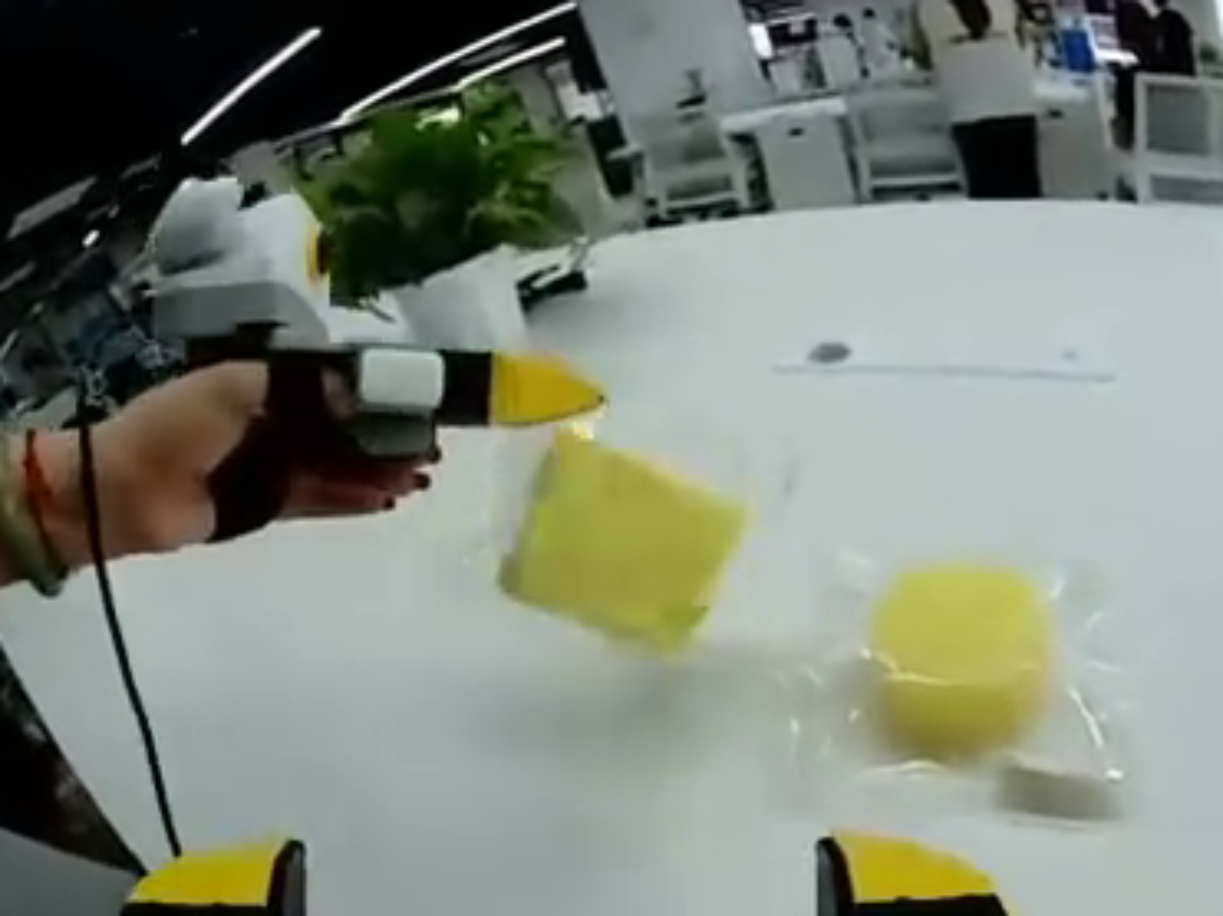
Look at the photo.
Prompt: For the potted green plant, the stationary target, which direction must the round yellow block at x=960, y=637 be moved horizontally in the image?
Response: Left.

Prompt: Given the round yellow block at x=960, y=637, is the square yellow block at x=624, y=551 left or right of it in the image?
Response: Left.

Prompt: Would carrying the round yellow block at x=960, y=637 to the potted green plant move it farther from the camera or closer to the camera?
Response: Farther.

